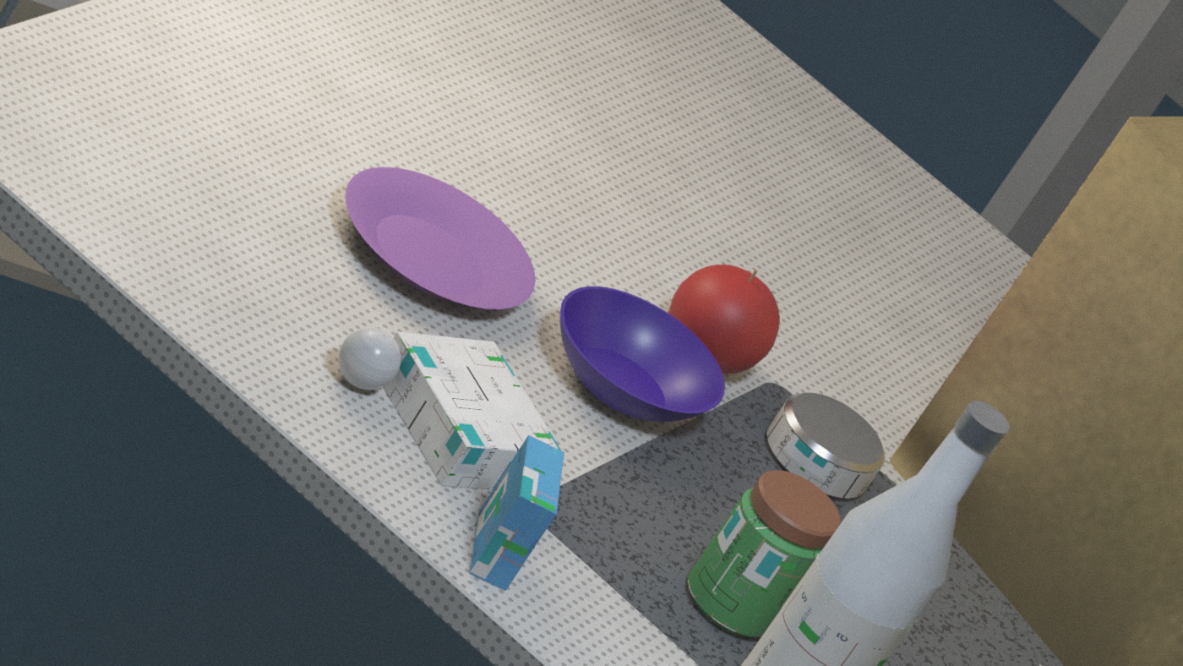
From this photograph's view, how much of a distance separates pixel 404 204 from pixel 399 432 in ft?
0.914

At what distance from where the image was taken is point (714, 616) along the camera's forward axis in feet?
10.239

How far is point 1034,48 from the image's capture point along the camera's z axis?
611.1cm

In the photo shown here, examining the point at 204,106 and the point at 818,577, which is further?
the point at 204,106

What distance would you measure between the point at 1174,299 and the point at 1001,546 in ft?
0.790

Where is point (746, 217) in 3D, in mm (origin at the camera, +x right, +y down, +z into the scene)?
(123, -91, 3617)

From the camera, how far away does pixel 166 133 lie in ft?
10.732

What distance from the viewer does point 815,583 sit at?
2.947 meters

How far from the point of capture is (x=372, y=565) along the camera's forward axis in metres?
4.379

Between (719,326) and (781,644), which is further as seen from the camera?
(719,326)

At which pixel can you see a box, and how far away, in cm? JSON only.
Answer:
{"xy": [463, 407], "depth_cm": 311.0}

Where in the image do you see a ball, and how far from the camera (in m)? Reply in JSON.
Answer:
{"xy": [369, 358], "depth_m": 3.108}

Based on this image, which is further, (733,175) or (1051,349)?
(733,175)

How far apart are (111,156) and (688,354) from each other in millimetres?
451

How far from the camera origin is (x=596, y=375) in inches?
127.63

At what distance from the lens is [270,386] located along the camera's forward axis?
121.33 inches

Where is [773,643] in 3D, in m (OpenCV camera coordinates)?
(0.118, 0.202, 2.973)

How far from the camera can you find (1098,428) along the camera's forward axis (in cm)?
329.4

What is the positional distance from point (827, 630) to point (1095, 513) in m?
0.419
